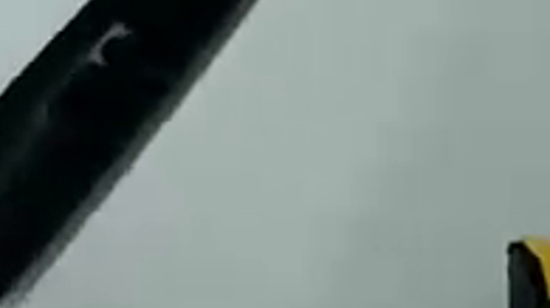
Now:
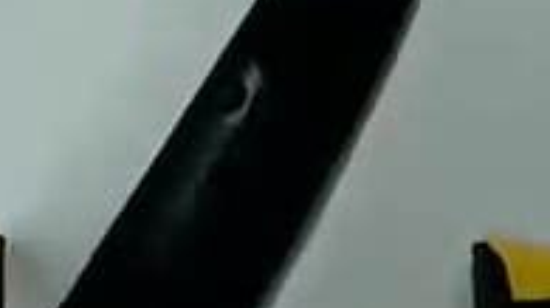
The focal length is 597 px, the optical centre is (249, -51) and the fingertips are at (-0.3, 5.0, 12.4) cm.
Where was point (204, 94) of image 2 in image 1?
[67, 37]
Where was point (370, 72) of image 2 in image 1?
[212, 36]
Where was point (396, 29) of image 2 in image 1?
[241, 8]
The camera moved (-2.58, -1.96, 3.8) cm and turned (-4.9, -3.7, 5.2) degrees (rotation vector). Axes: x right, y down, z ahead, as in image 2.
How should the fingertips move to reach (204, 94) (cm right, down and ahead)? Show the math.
Same point in image 1: (67, 37)
Lens distortion: small
Without the rotation = (67, 37) rotated by (4.9, 3.7, -5.2) degrees = (116, -2)
Shift in y = -2 − 94 = -96 px
Pixels from centre = -2 − (-51) = 49 px
Depth = (focal length × move down − pixels from centre × move ahead) / shift = (597 × (-1.96) − 49 × 3.8) / (-96) = (-1170.12 − 186.2) / (-96) = -1356.32 / (-96) = 14.1 cm
Right of the camera = (x − centre x) × depth / focal length = (204 − 249) × 14.1 / 597 = -1.1 cm
Down from the camera = (y − centre y) × depth / focal length = (94 − (-51)) × 14.1 / 597 = 3.4 cm
From the fingertips = (right, down, depth) − fingertips = (-1.1, 3.4, 14.1) − (-0.3, 5.0, 12.4) = (-0.8, -1.6, 1.7) cm
Between the fingers? no
